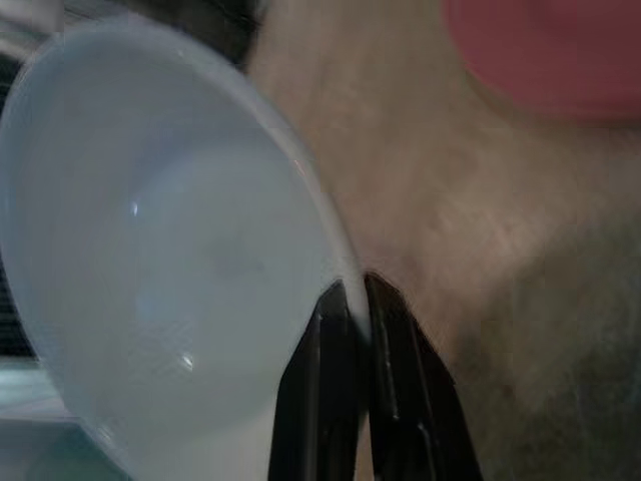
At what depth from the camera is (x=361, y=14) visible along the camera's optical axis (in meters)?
0.30

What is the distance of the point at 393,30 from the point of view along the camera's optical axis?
257 millimetres

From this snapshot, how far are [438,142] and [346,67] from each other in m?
0.13

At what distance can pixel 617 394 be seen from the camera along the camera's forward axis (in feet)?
0.40

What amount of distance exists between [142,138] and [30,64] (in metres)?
0.03

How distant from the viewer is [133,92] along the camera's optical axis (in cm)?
11.9

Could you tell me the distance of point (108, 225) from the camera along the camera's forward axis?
157 mm

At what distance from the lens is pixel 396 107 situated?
0.24m

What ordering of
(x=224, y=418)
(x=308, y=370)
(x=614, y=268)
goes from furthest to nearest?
(x=224, y=418)
(x=614, y=268)
(x=308, y=370)

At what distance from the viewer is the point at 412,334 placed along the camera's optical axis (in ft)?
0.26

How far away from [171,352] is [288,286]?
0.217 ft

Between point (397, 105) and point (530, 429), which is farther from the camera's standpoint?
point (397, 105)

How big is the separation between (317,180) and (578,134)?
0.372 ft

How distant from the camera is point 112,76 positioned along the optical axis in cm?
11.4

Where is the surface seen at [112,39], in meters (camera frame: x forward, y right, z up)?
(0.099, -0.051, 0.048)

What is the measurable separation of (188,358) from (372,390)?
0.11m

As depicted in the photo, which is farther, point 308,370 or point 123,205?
point 123,205

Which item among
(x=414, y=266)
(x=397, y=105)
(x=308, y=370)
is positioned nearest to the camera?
(x=308, y=370)

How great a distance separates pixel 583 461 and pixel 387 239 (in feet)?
0.41

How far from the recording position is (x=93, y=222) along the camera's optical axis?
15.6cm

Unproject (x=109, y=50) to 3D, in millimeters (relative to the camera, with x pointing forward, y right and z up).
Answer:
(104, -54, 48)

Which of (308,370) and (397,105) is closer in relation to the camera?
(308,370)

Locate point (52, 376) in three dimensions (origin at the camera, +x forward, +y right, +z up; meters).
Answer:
(0.162, -0.107, -0.053)
